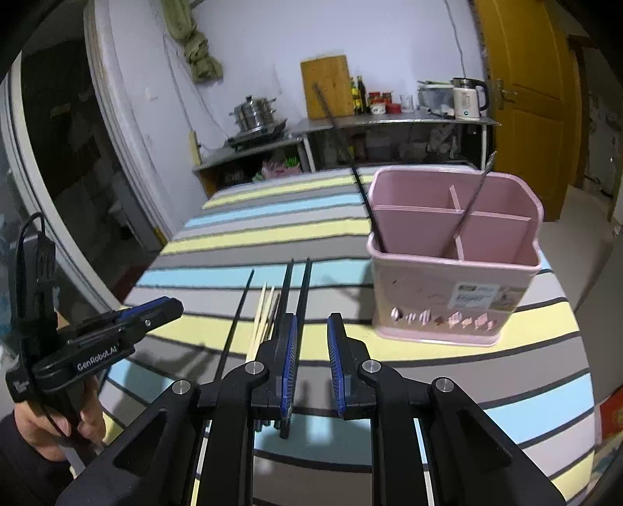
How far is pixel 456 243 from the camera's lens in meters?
0.161

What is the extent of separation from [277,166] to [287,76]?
2.283ft

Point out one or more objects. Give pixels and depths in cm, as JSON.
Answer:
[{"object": "cutting board", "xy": [329, 86], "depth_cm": 120.7}, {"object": "kettle", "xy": [465, 97], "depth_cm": 78.0}, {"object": "black chopsticks", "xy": [304, 287], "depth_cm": 30.7}, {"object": "pink divided holder", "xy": [452, 296], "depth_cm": 16.1}]

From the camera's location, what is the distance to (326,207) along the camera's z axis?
456 mm

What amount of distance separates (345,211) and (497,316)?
323mm

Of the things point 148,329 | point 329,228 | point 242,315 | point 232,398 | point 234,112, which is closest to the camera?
point 232,398

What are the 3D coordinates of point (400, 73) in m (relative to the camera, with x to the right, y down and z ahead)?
(0.573, -1.190, 1.085)

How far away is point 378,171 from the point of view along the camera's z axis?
0.669 ft

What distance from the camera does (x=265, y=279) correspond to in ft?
1.109

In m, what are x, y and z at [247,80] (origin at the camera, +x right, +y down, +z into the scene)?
(-0.430, -1.258, 1.278)

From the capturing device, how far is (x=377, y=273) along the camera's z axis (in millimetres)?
178

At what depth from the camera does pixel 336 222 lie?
1.335ft

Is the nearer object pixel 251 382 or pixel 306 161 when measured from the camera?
pixel 251 382

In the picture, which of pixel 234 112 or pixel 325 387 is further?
pixel 234 112

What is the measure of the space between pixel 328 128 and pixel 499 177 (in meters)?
1.079

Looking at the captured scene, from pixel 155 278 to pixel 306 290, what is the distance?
1.086ft

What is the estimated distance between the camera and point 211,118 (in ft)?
4.589

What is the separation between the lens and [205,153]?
4.554 ft
